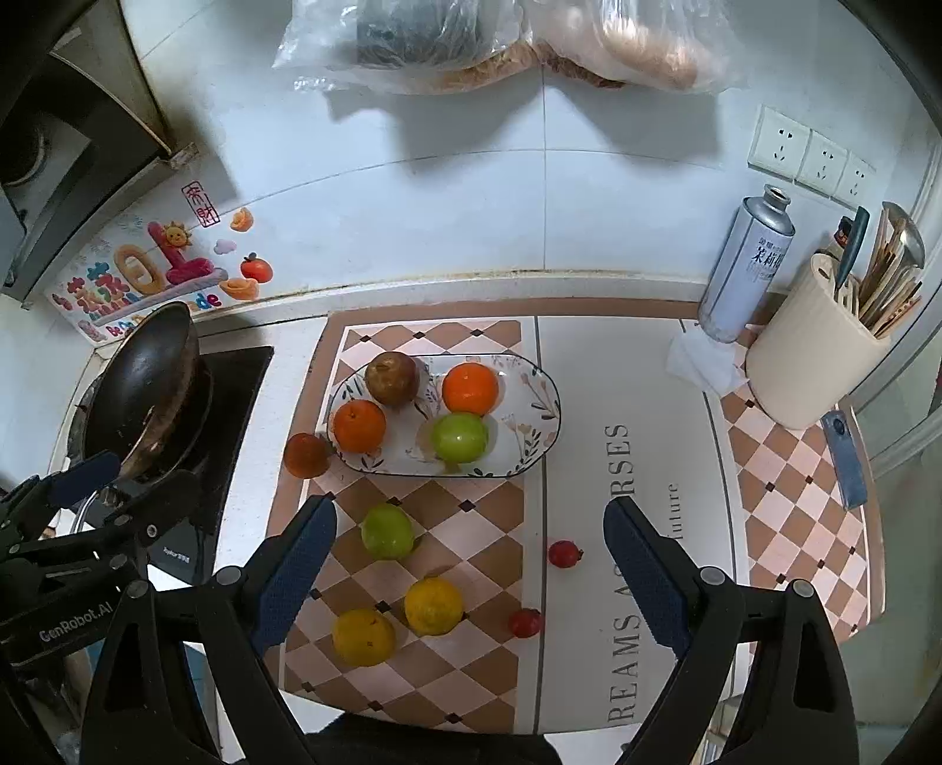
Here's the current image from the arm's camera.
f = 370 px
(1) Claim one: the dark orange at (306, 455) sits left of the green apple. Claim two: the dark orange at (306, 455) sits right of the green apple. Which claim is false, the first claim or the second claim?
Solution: the second claim
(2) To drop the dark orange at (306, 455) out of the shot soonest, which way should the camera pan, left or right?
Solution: right
